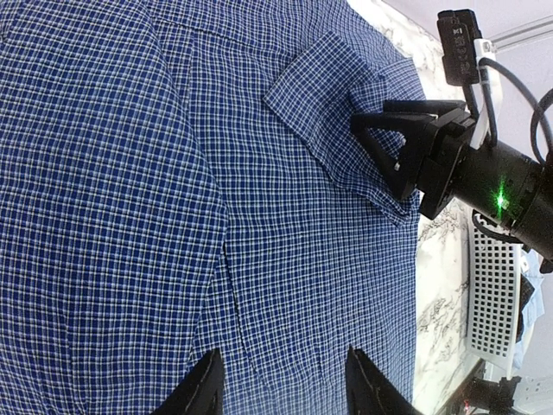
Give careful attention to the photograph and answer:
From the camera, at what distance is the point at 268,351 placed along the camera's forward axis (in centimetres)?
20.9

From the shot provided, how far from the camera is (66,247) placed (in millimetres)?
131

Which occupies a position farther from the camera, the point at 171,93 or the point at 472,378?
the point at 472,378

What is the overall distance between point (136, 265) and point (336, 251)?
16.7cm

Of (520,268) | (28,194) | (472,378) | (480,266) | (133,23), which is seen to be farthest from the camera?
(472,378)

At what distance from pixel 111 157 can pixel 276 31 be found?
0.186m

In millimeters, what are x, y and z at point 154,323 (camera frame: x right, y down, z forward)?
(-79, 68, 159)

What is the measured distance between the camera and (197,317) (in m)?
0.173

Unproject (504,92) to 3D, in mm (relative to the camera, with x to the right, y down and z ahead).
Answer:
(536, -292, 520)

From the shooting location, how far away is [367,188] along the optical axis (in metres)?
0.259

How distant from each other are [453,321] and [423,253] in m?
0.164

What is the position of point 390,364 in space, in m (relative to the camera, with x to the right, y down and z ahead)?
(0.121, 0.168, 0.281)

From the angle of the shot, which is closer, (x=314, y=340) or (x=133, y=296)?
(x=133, y=296)

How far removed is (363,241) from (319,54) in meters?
0.182

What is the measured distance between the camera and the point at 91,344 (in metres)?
0.131

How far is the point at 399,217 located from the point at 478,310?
0.983 feet

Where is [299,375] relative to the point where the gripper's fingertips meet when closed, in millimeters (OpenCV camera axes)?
(14, 83, 126)

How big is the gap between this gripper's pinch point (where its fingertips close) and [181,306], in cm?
9.9

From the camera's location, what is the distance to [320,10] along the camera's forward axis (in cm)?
27.0

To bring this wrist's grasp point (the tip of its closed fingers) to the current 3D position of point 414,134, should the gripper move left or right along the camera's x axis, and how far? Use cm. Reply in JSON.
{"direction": "right", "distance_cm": 9.3}

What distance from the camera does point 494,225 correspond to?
176mm

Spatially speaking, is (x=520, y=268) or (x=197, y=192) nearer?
(x=197, y=192)

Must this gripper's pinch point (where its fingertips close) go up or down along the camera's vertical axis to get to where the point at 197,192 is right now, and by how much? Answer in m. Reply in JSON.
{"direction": "up", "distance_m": 0.066}

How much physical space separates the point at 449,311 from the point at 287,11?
1.526 feet

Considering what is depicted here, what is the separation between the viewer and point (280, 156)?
0.229 metres

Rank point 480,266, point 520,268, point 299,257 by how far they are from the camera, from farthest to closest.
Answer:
point 480,266
point 520,268
point 299,257

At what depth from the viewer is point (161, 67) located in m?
0.161
